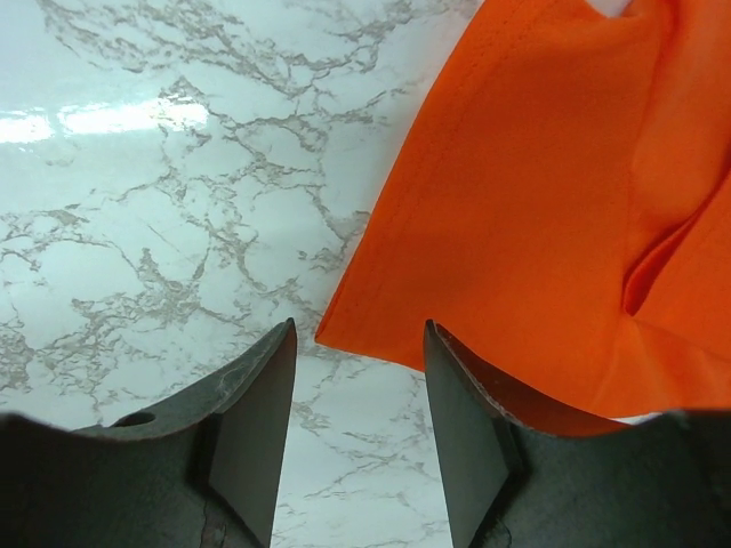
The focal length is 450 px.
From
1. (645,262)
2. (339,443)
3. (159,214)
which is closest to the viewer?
(159,214)

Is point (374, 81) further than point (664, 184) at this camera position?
No

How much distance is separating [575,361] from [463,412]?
0.118 m

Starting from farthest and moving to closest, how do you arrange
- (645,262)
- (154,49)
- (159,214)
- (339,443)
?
1. (339,443)
2. (645,262)
3. (159,214)
4. (154,49)

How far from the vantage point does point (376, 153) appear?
15.4cm

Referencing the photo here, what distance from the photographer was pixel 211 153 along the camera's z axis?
14.5cm

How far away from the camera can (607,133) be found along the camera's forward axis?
148 mm

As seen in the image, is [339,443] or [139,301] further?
[339,443]

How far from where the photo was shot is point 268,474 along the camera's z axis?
0.110m

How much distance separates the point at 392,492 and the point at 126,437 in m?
0.225

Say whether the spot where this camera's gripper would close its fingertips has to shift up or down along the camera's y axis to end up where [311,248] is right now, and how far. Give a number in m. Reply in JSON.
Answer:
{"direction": "up", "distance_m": 0.031}

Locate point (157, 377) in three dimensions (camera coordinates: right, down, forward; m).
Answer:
(-0.087, 0.043, 0.187)

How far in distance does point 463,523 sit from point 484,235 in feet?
0.330

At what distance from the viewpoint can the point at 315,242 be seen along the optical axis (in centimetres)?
16.7

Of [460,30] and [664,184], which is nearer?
[460,30]

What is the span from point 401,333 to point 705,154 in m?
0.136

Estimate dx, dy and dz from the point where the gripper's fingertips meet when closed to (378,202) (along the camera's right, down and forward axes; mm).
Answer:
(7, -47, 12)

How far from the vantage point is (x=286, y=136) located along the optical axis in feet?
0.479

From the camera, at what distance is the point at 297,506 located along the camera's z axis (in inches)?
9.77

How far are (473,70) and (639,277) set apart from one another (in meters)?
0.117

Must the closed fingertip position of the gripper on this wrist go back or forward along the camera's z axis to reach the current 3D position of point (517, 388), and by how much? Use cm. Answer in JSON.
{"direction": "back", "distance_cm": 5.7}

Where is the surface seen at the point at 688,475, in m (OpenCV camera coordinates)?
(0.025, 0.015, 0.034)

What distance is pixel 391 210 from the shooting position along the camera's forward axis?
16.0 centimetres

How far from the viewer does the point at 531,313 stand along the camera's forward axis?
0.593ft

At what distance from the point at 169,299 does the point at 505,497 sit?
14.2 centimetres

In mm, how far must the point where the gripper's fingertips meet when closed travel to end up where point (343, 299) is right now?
31

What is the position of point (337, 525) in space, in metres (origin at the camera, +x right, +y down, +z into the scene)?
(-0.016, 0.150, 0.264)
